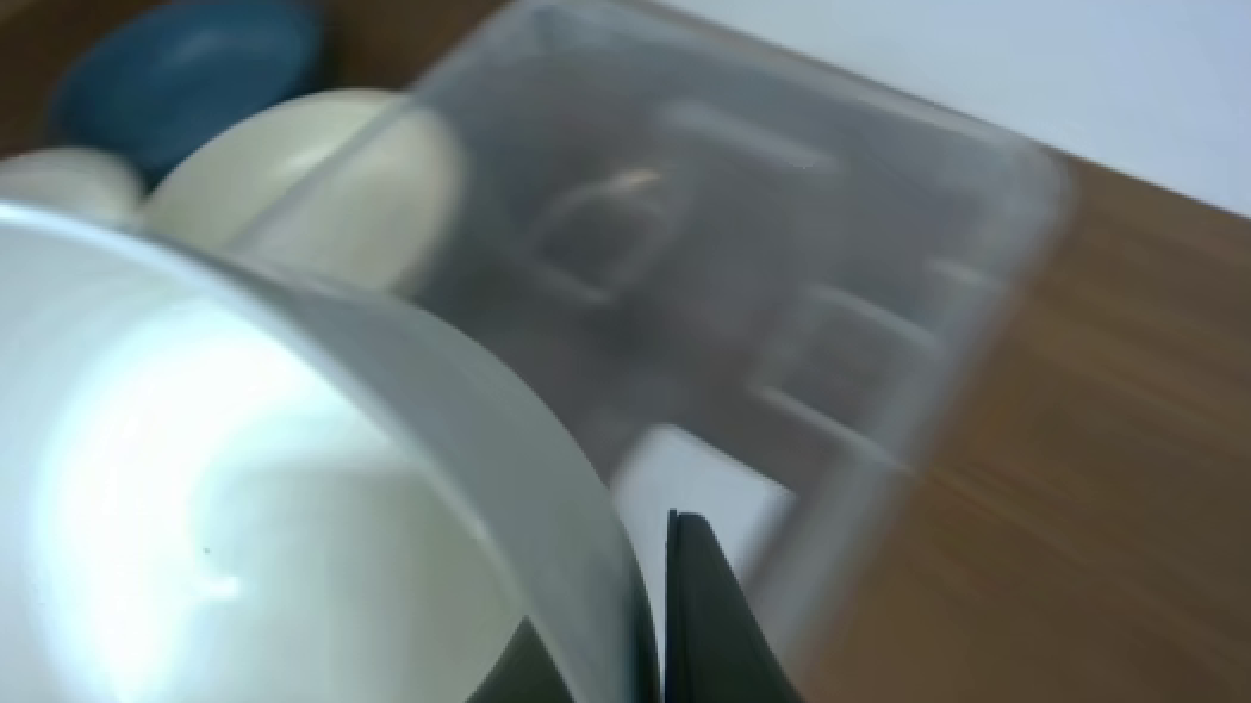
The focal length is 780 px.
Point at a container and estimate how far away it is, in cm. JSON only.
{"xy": [754, 234], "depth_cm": 47.2}
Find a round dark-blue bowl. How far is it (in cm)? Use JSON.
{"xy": [218, 53], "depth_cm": 66.1}
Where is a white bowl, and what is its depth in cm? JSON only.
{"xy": [361, 232], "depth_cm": 51.9}
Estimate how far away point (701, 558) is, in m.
0.080
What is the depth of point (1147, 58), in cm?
41.7
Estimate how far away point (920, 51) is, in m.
0.507
